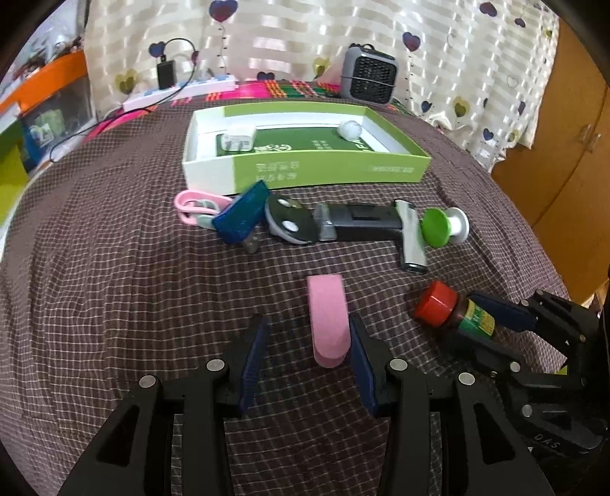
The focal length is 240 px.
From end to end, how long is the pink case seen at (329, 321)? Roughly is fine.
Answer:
0.05 metres
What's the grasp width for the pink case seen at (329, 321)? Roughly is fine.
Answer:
0.02 metres
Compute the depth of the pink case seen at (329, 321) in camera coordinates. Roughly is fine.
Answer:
0.11 metres
